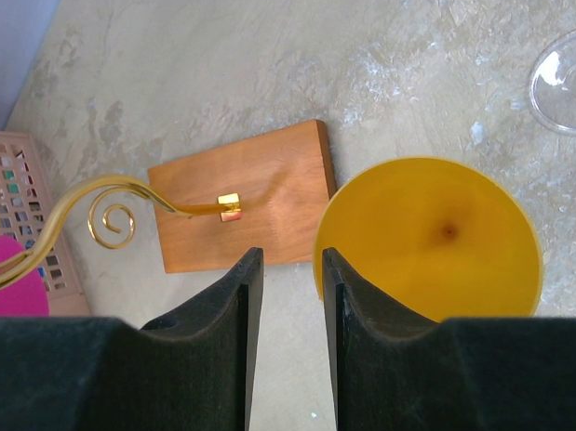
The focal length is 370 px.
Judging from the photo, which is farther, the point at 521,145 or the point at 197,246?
the point at 197,246

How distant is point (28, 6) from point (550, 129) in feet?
2.099

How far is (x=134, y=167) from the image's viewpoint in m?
0.450

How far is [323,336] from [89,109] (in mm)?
414

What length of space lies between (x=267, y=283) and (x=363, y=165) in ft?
0.497

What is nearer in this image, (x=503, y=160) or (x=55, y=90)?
(x=503, y=160)

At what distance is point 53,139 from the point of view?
0.531m

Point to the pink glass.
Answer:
(10, 282)

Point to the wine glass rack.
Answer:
(271, 185)

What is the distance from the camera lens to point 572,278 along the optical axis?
9.61 inches

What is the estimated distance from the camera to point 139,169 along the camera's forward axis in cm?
44.7

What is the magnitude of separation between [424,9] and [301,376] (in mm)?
341

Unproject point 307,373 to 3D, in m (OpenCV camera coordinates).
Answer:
(0.019, 0.156, 0.356)

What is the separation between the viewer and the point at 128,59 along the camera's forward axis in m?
0.438

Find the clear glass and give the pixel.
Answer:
[561, 83]

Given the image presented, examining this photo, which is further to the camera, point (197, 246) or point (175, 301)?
point (175, 301)

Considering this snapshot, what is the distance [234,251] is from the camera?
36.0 cm

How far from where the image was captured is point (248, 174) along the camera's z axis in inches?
13.49

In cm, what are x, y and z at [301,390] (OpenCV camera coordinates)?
(1.3, 17.5, 36.2)

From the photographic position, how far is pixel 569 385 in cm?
3.1
